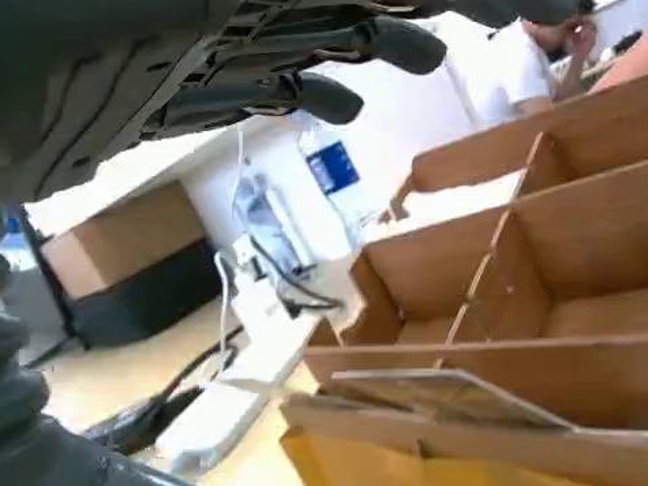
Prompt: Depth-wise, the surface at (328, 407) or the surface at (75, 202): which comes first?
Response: the surface at (328, 407)

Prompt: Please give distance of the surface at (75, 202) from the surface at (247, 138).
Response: 293 mm

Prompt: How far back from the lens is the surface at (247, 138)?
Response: 871 mm

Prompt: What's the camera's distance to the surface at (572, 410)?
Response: 178 mm

